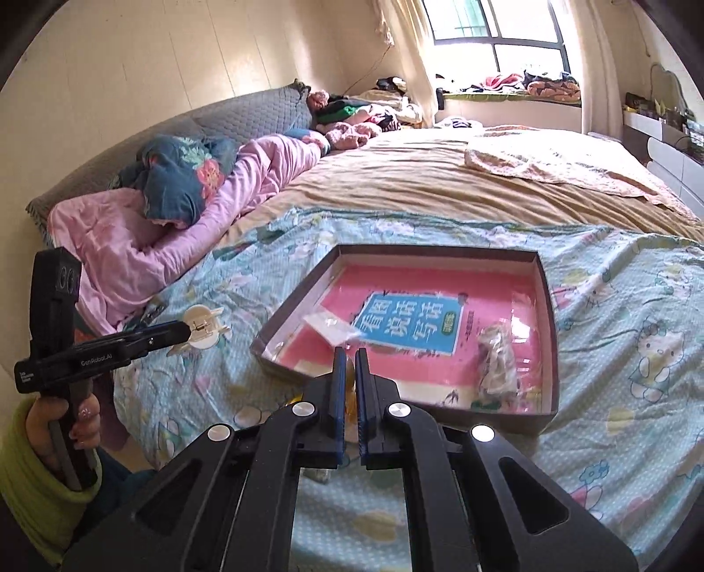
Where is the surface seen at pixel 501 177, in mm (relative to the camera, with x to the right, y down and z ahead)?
(391, -288, 573)

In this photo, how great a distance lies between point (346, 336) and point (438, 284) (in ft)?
0.471

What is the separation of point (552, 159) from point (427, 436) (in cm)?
99.8

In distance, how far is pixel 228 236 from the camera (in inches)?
29.90

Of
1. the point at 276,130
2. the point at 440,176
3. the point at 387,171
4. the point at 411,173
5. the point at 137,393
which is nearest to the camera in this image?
the point at 137,393

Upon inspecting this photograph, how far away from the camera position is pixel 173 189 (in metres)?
0.503

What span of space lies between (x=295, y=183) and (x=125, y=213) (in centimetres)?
66.1

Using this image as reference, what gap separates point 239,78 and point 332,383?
2.295 meters

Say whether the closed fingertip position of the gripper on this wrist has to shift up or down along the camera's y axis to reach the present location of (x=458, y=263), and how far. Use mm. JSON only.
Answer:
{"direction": "up", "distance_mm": 72}

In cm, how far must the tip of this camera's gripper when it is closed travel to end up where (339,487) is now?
13.3

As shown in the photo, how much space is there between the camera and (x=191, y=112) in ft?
3.939

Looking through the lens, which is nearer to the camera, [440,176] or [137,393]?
[137,393]

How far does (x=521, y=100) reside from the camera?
5.497 feet

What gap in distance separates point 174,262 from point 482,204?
71.6 centimetres

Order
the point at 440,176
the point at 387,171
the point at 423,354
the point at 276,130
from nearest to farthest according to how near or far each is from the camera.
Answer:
the point at 423,354 < the point at 440,176 < the point at 387,171 < the point at 276,130

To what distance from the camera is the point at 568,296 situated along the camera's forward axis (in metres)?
0.252

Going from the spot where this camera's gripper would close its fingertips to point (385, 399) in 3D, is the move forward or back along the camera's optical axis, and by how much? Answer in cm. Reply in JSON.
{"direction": "back", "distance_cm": 4.2}

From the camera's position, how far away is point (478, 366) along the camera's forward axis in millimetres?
234

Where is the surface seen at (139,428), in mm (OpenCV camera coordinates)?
(-306, 202, 264)

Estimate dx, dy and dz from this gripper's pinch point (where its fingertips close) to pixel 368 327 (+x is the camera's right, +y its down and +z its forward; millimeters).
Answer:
(21, 7, 184)

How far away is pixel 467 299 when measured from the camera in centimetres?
30.5

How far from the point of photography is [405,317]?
308 mm

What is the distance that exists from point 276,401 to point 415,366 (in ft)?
0.490

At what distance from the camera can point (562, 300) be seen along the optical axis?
253 millimetres

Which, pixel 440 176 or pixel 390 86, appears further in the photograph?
pixel 390 86

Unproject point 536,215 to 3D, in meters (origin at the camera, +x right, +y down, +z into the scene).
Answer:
(0.358, -0.143, 0.412)
